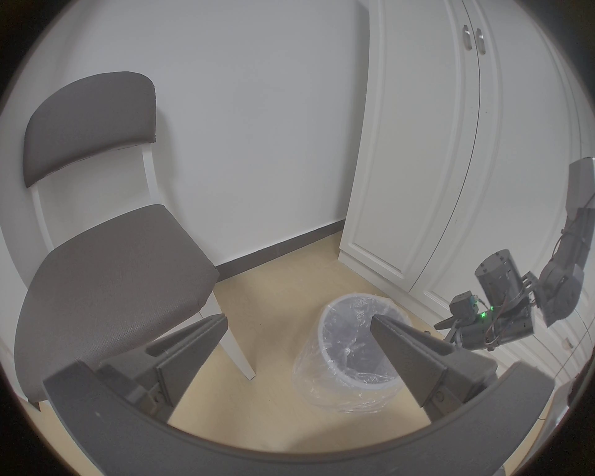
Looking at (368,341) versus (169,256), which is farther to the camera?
(368,341)

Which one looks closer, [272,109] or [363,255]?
[272,109]

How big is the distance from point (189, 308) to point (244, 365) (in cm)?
28.8

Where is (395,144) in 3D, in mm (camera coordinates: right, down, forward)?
(335, -328, 452)

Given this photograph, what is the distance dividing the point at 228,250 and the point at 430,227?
30.68 inches

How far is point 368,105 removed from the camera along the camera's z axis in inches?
18.22

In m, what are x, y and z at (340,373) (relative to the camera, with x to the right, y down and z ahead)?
(0.074, 0.237, 0.225)

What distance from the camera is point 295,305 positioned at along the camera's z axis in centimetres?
62.1

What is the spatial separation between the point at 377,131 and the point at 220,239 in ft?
2.40

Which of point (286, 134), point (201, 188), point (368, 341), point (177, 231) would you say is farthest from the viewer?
point (286, 134)

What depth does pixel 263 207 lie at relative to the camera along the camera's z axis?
67.4 cm

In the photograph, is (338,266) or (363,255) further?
(338,266)

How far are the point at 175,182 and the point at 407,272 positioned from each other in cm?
89.2

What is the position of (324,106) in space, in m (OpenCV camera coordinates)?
(0.124, -0.613, 0.608)

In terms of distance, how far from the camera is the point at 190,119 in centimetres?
35.1

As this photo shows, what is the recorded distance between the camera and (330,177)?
2.786 ft

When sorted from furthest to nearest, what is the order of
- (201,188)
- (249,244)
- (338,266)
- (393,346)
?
(338,266)
(249,244)
(201,188)
(393,346)

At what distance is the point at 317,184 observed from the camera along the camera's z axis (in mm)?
812

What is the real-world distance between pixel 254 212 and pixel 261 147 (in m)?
0.26

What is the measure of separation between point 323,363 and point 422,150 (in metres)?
0.64

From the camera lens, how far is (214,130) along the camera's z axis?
0.41 metres

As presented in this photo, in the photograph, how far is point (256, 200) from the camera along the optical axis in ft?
2.09

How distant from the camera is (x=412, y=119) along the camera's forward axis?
0.37m
